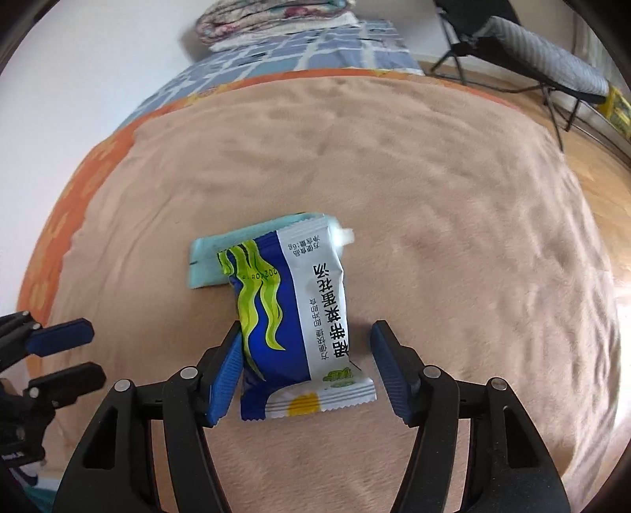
Operator: what depth is pixel column 477, row 97 at
Robot: I'd estimate 20.7 cm.
Operator: Quick one: depth of pixel column 103, row 273?
Robot: I'd say 17.4 cm.
Operator: How far does pixel column 118, row 192 lie from the point of view of this shot?
Robot: Close to 22.9 cm.
Operator: How far into the scene is pixel column 329, row 206, counting from the camera?
Robot: The camera is 15.7 cm from pixel column 329, row 206.
